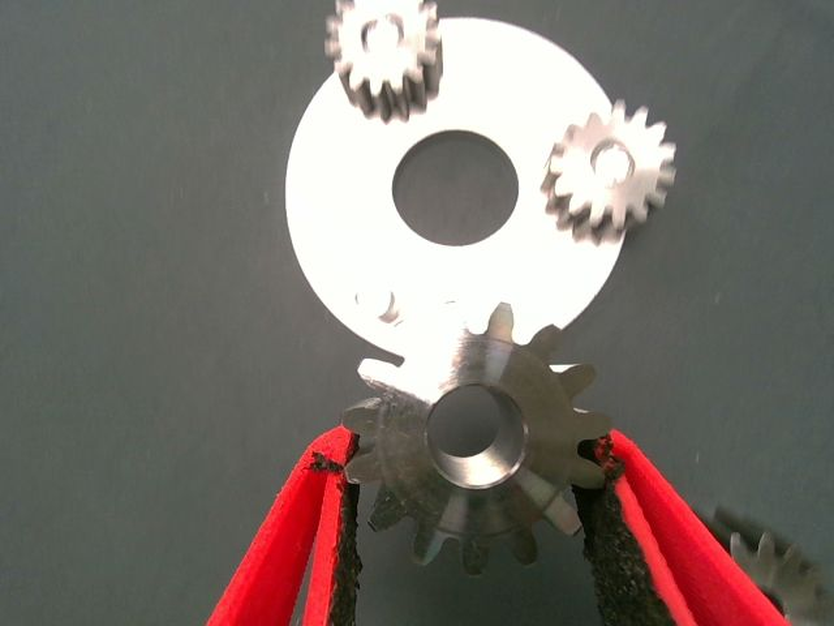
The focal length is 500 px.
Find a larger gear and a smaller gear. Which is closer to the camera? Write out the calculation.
Larger gear: pixel (473, 501), depth ≈ 7.5 cm
Smaller gear: pixel (383, 46), depth ≈ 18.1 cm
Depths: 7.5 < 18.1
Answer: larger gear
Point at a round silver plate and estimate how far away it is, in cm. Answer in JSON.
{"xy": [514, 90], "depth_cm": 20.5}
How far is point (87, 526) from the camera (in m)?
0.216
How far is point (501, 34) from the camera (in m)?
0.206
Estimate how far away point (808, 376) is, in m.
0.202
